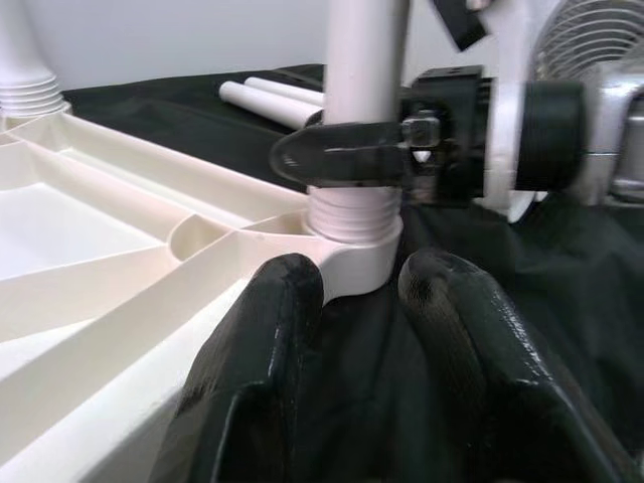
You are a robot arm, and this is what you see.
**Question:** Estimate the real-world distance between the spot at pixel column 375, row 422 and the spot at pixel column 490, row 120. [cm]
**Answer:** That's roughly 12.6 cm.

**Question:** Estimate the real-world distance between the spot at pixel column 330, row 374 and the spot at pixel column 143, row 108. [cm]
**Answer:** That's roughly 37.7 cm.

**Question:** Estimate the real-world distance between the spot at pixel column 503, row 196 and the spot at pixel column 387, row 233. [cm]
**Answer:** That's roughly 6.3 cm.

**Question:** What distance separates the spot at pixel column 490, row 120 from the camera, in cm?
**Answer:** Maybe 15.8 cm.

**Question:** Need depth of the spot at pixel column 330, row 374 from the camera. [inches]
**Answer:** Looks like 7.1 in.

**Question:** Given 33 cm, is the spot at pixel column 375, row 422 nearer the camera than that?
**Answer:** Yep.

